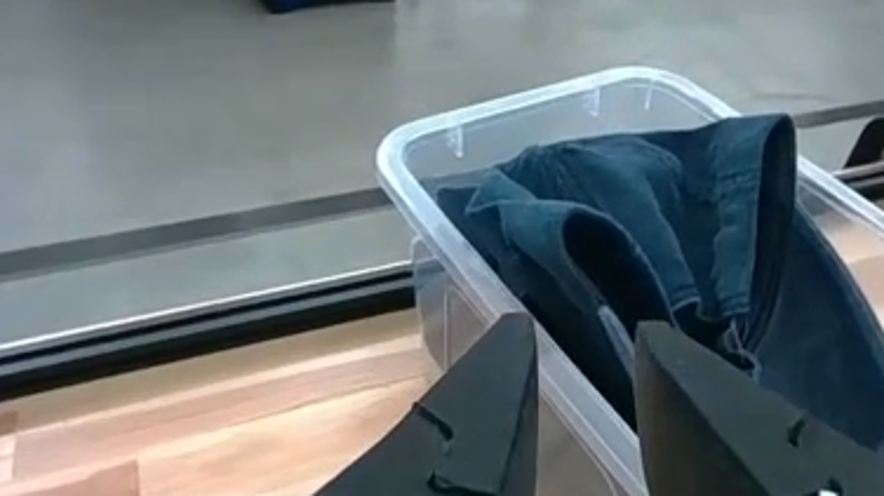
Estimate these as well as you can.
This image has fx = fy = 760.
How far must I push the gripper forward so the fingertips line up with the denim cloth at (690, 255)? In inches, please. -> About 9.3 inches
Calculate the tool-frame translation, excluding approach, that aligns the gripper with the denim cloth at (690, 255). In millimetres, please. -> 66 millimetres to the right and 84 millimetres down
